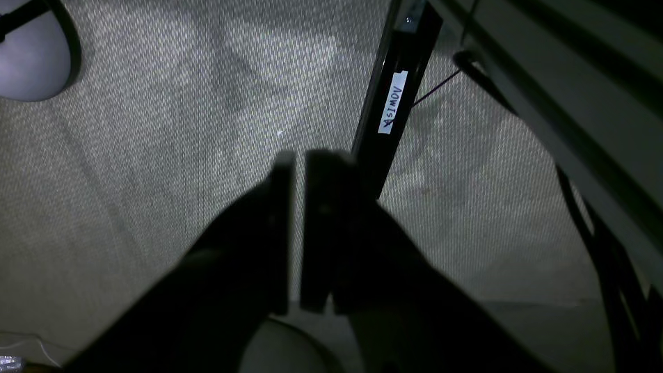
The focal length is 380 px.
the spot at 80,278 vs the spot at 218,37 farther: the spot at 80,278
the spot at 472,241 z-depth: 78 cm
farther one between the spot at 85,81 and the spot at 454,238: the spot at 454,238
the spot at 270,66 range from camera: 62 cm
